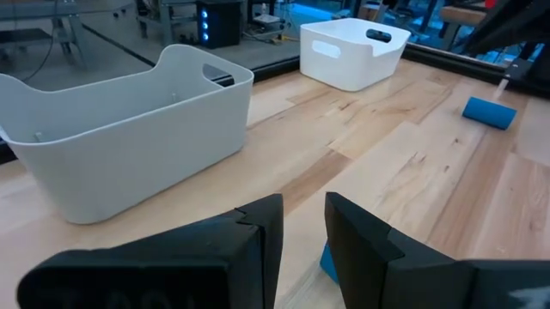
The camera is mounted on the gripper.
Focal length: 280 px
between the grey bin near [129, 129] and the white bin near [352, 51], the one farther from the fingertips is the white bin.
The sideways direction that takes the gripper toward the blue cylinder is right.
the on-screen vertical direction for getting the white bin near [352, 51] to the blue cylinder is down
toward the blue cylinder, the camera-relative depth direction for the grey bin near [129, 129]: farther
